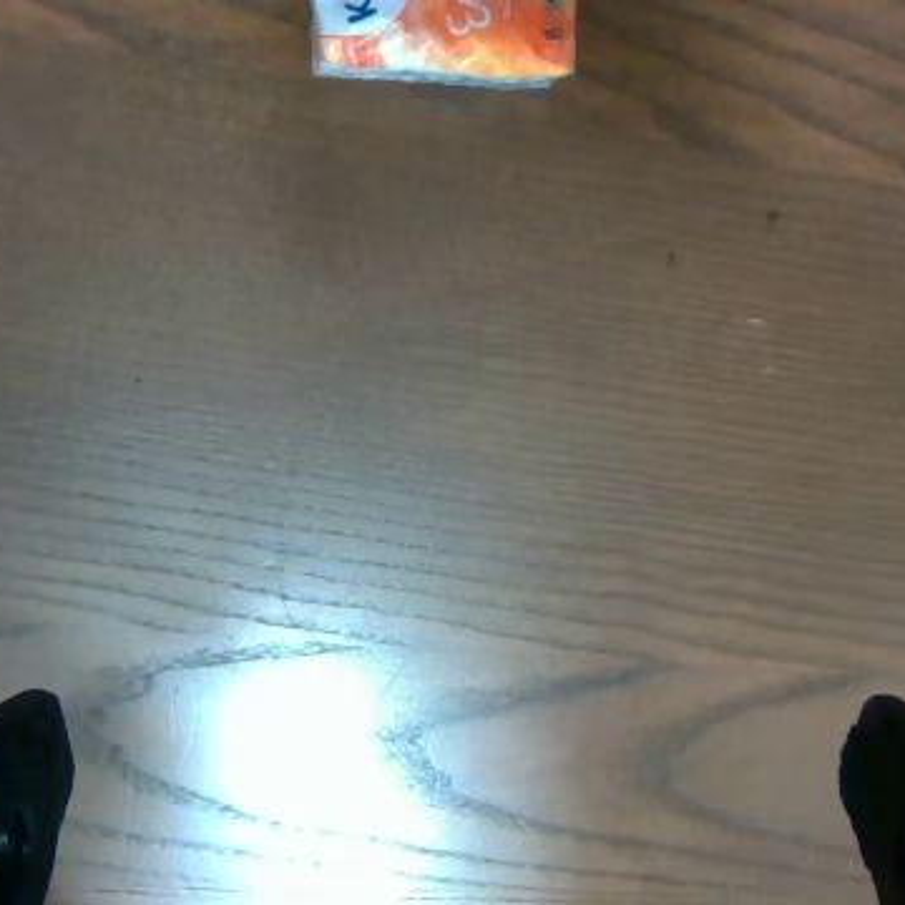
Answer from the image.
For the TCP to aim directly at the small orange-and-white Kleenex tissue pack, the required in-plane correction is 7 mm right and 76 mm up.
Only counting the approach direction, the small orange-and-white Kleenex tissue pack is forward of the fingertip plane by 181 mm.
